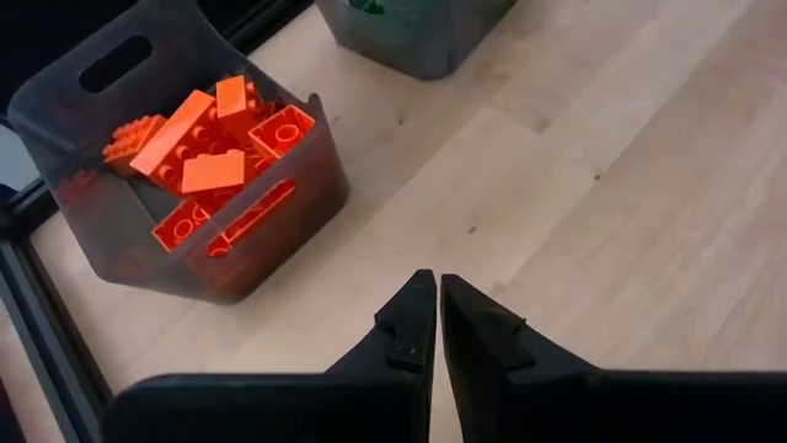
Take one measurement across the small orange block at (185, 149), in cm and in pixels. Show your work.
Physical size: about 5.7 cm
Edges: (156, 183), (217, 115)
Apparent size = sqrt((217 - 156)^2 + (183 - 115)^2) = 91 px
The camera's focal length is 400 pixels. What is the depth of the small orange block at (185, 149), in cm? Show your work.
Depth = focal length * physical size / apparent size = 400 * 5.7 / 91 = 25.1 cm
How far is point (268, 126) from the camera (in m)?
0.228
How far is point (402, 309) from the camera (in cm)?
8.0
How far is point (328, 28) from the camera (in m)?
0.353
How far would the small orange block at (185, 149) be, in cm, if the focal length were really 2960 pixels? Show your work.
Depth = focal length * physical size / apparent size = 2960 * 5.7 / 91 = 185.4 cm
